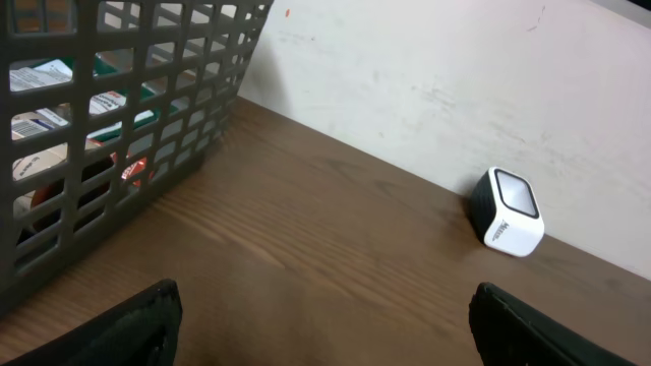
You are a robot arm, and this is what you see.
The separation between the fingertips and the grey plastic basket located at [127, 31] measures 0.158 m.
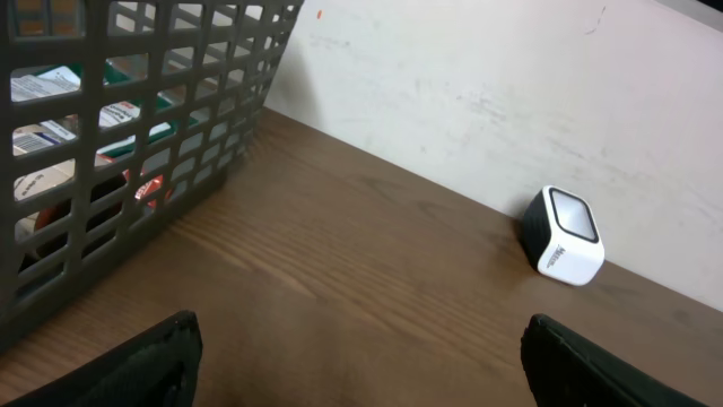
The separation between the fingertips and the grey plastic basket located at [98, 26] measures 0.146 m.
